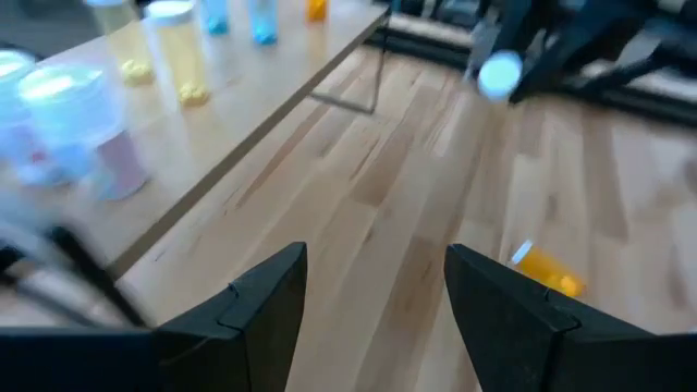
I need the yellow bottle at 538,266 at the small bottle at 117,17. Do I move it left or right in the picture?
left

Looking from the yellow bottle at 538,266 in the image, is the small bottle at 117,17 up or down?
up

